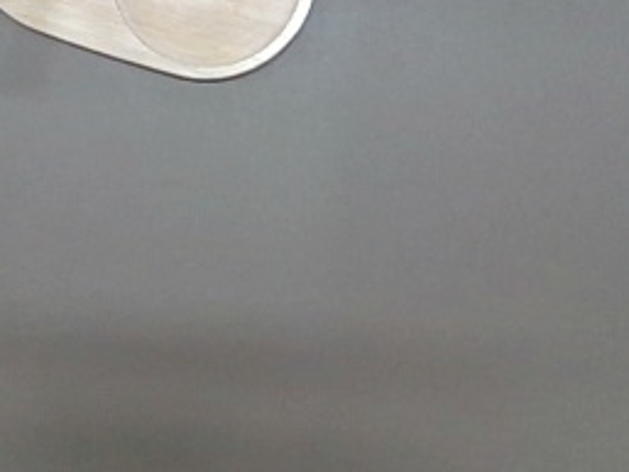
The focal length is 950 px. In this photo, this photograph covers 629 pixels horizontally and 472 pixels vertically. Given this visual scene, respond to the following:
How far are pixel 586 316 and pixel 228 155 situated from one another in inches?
9.85

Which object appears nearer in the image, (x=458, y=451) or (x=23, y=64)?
(x=23, y=64)

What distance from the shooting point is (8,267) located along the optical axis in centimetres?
58.7

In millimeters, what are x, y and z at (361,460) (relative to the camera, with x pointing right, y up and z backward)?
(29, -143, -621)

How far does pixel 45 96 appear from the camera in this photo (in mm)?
578

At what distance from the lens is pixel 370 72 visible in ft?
1.951

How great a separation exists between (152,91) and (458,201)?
0.205 meters

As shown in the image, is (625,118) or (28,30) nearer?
(28,30)

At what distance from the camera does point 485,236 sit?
0.613 m

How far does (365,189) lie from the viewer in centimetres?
60.3

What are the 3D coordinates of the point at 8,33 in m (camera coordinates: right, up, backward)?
(-0.191, 0.127, -0.572)

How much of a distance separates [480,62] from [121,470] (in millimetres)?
345

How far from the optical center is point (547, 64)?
23.79 inches

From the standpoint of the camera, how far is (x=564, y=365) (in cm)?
62.6

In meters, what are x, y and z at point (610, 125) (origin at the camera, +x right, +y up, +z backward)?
(0.186, 0.070, -0.612)

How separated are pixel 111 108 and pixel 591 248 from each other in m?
0.316

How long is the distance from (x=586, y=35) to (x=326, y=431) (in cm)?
30.0

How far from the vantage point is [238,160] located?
59.3cm

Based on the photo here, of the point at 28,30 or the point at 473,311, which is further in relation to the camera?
the point at 473,311

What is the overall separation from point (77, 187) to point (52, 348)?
104 millimetres

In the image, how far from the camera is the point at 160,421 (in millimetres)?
607
